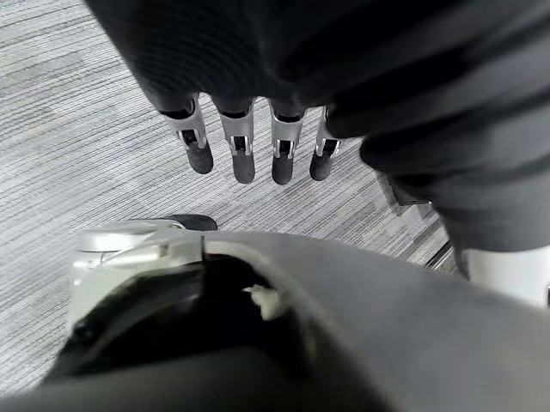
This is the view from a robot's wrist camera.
Need the closer of the spot at (193, 390) and the spot at (133, 312) to the camera.

spot at (193, 390)

Which is the more distant of the spot at (51, 262) and the spot at (384, 285)?

spot at (51, 262)

Looking at this photo, is the spot at (113, 172) or the spot at (259, 242) farther from where the picture was taken?

spot at (113, 172)

What's the straight distance from the spot at (193, 390) over to the spot at (259, 242)? Report lengths in centimeters. Just the number.

8.1

Depth estimate for the spot at (315, 221), please. Report lengths in centimeters. Just the number.

62.9

